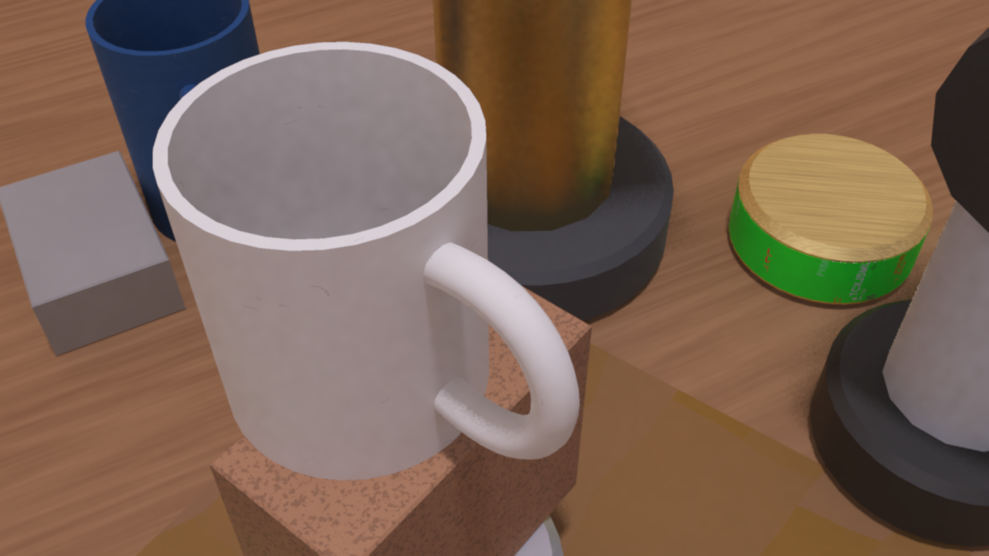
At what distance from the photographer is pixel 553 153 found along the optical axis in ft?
1.305

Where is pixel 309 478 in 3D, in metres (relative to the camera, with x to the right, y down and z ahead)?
(-0.046, 0.049, 0.247)

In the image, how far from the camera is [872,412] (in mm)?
362

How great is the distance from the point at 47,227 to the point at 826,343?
0.341m

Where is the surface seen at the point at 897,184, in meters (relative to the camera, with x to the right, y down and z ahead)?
(0.181, -0.042, 0.449)

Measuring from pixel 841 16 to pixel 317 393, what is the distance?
1.628 ft

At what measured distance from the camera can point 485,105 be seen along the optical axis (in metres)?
0.386

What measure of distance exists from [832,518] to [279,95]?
25.8cm

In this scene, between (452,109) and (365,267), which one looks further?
(452,109)

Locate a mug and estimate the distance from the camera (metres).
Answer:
[364,305], 0.202 metres

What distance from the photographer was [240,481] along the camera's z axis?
0.809 feet

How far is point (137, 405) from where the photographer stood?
410mm

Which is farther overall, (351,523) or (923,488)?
(923,488)

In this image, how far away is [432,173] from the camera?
252 mm

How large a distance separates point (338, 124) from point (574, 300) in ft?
0.631

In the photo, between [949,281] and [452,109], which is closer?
[452,109]

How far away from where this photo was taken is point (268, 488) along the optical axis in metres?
0.245

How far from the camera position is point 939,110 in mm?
271
